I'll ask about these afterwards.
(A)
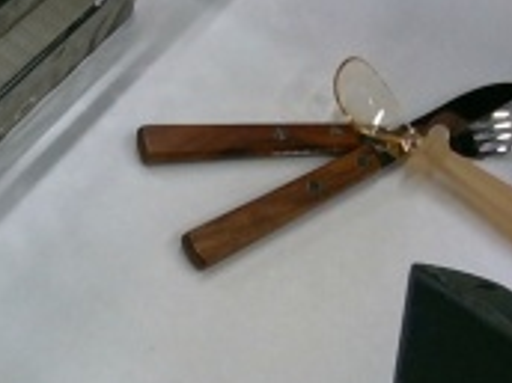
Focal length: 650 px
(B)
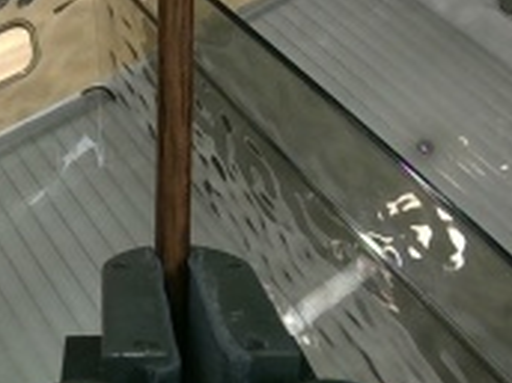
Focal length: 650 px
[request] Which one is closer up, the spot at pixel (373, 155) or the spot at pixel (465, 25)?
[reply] The spot at pixel (373, 155).
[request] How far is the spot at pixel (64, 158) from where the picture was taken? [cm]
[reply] About 30.2 centimetres.
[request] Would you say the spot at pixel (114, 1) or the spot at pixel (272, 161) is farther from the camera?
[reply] The spot at pixel (114, 1).
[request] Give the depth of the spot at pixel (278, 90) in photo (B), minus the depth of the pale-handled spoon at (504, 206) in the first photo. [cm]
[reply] -4.4 centimetres.
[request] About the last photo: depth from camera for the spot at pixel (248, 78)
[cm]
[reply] About 27.3 centimetres.
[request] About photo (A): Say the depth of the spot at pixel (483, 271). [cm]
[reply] About 29.9 centimetres.
